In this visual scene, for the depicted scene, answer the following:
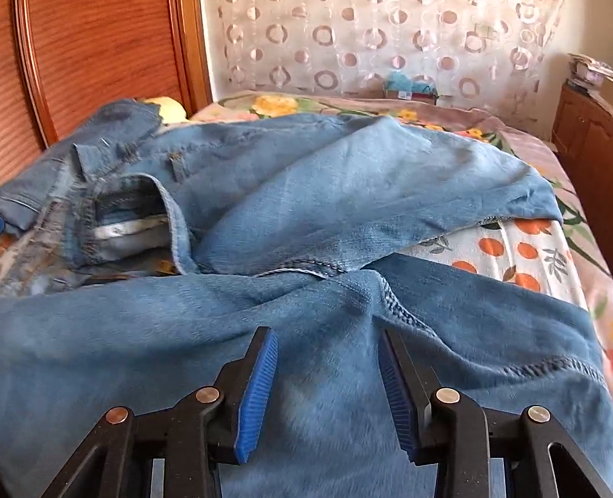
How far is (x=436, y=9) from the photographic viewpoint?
1.301 m

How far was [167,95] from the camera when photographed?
1052mm

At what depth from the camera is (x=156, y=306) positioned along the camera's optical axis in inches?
6.28

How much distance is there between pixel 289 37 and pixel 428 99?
926 mm

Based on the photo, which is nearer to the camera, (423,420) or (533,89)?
(423,420)

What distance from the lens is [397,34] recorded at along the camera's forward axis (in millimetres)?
1486

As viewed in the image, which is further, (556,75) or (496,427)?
(556,75)

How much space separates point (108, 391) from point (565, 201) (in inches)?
42.96

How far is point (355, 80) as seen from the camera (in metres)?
1.753

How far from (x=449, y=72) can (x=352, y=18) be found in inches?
25.36

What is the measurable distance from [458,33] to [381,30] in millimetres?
446

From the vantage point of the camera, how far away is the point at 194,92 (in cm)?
120.4

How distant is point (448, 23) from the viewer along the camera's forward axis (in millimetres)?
1330

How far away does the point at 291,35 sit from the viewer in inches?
64.98

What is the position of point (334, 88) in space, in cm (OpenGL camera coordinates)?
(16.2, 100.5, -182.2)

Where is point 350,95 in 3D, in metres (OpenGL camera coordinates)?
(0.263, 0.963, -1.825)

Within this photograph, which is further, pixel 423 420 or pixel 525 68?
pixel 525 68
